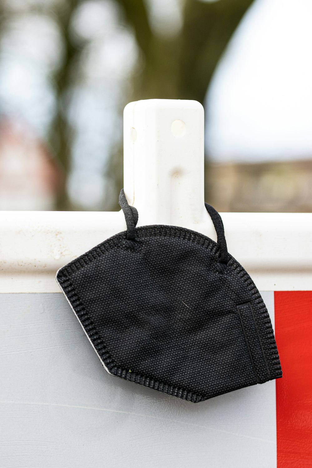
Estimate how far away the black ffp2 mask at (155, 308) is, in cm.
80.6
